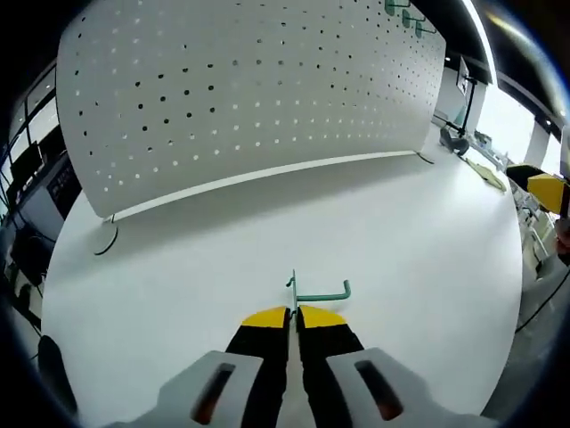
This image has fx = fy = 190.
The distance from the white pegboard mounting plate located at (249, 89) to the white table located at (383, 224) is 21.7 cm.
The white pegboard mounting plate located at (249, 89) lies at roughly 17.0 cm from the camera.
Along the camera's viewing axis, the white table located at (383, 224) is 20.3 cm out.
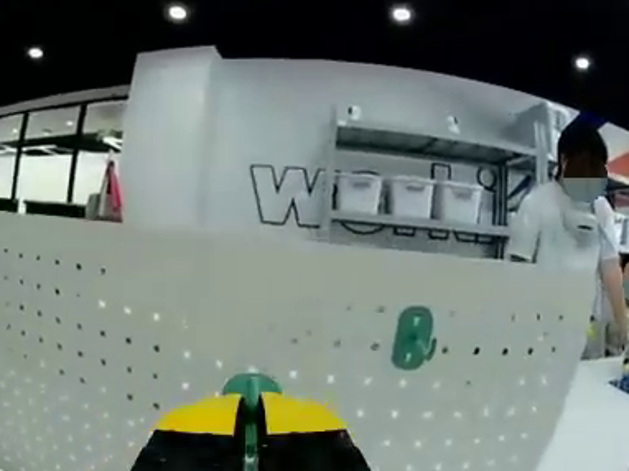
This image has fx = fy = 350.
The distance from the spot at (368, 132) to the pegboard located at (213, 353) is 213.9 cm.
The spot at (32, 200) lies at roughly 313.6 cm from the camera.
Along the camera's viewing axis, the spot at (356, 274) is 22.7 cm out.
